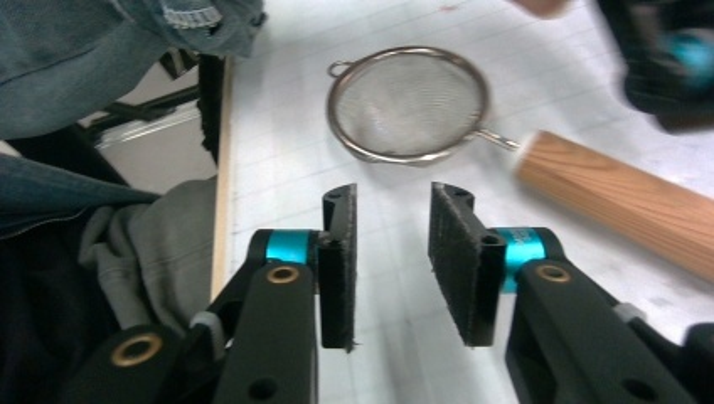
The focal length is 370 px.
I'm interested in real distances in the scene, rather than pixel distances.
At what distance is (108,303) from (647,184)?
1.005ft

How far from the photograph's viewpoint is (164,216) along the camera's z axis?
297mm

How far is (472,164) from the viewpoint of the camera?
15.9 cm

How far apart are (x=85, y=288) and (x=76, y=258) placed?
0.113ft

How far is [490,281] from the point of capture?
72mm

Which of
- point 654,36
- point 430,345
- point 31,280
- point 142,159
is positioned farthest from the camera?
point 142,159

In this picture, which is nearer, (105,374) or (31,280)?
(105,374)

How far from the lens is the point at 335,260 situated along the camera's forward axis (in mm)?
73

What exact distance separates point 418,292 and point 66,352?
218 millimetres

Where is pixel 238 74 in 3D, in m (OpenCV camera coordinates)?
(-0.080, -0.085, 0.247)

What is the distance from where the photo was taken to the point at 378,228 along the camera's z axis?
0.155m

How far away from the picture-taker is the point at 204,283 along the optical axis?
10.55 inches

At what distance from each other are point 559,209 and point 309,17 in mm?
214

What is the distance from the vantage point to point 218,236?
0.577 feet

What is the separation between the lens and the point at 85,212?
0.312 metres

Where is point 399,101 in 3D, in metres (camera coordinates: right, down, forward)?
(0.022, -0.051, 0.187)

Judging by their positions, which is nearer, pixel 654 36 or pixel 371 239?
pixel 654 36

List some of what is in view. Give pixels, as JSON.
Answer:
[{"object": "mesh strainer", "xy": [408, 105]}]
